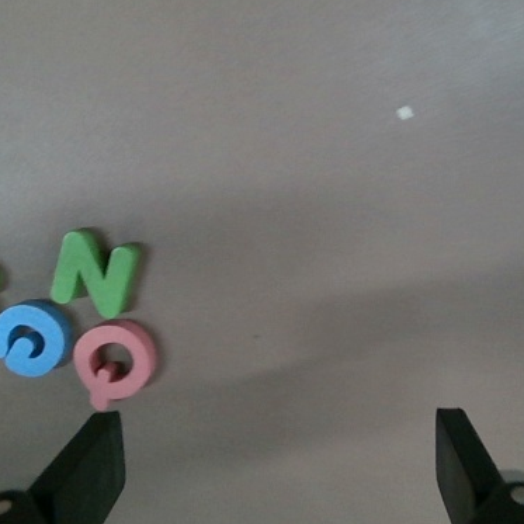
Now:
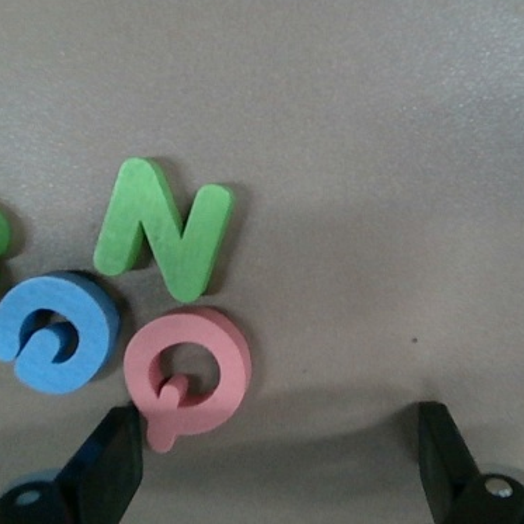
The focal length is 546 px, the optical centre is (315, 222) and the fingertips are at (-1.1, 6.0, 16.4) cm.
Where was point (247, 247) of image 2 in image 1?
[150, 282]
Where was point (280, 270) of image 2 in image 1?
[172, 296]
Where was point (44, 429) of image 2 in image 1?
[27, 399]
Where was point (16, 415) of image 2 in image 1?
[8, 390]
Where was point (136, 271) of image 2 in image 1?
[79, 298]
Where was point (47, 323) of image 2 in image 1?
[24, 334]
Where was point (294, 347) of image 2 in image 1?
[184, 342]
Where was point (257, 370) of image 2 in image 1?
[161, 356]
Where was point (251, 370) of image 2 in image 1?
[156, 357]
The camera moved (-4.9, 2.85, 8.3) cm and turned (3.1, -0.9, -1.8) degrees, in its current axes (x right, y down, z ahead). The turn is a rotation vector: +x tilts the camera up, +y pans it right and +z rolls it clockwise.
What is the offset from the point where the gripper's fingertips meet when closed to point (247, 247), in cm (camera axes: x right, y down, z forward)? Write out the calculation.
In image 1: (150, 282)
Lens distortion: small
Corrected for the turn = (150, 282) rotated by (-3.1, 0.9, 1.8) degrees = (156, 307)
Shift in x = 156 - 247 = -91 px
Pixels from centre = 156 - 315 = -159 px
Depth = (focal length × move right - pixels from centre × move ahead) / shift = (546 × (-4.9) - (-159) × 8.3) / (-91) = (-2675.4 - (-1319.7)) / (-91) = -1355.7 / (-91) = 14.9 cm
Right of the camera = (x - centre x) × depth / focal length = (247 - 315) × 14.9 / 546 = -1.9 cm
Down from the camera = (y - centre y) × depth / focal length = (247 - 222) × 14.9 / 546 = 0.7 cm
Offset = (right, down, depth) - fingertips = (-1.9, 0.7, 14.9) - (-1.1, 6.0, 16.4) = (-0.8, -5.3, -1.5) cm
Between the fingers? no
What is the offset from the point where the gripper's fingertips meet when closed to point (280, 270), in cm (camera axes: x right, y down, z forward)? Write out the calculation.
In image 1: (172, 296)
Lens distortion: small
Corrected for the turn = (172, 296) rotated by (-3.1, 0.9, 1.8) degrees = (177, 322)
Shift in x = 177 - 280 = -103 px
Pixels from centre = 177 - 315 = -138 px
Depth = (focal length × move right - pixels from centre × move ahead) / shift = (546 × (-4.9) - (-138) × 8.3) / (-103) = (-2675.4 - (-1145.4)) / (-103) = -1530 / (-103) = 14.9 cm
Right of the camera = (x - centre x) × depth / focal length = (280 - 315) × 14.9 / 546 = -1.0 cm
Down from the camera = (y - centre y) × depth / focal length = (270 - 222) × 14.9 / 546 = 1.3 cm
Offset = (right, down, depth) - fingertips = (-1.0, 1.3, 14.9) - (-1.1, 6.0, 16.4) = (0.1, -4.7, -1.5) cm
Between the fingers? no
